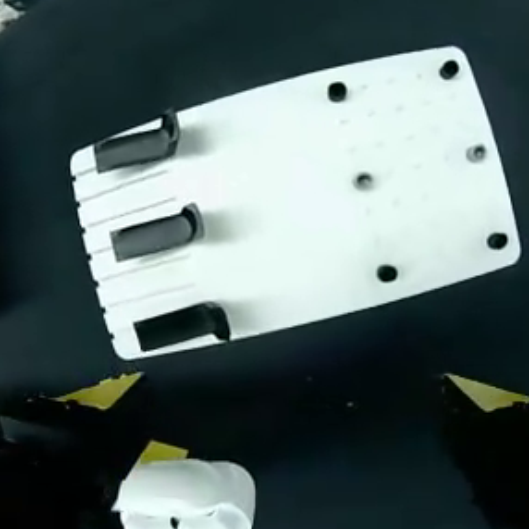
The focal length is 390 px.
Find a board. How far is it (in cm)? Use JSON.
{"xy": [307, 189], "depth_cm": 24.8}
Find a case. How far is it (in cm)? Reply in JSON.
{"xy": [189, 502], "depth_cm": 10.1}
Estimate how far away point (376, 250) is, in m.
0.248
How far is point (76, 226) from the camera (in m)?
0.267
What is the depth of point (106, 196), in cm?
25.7
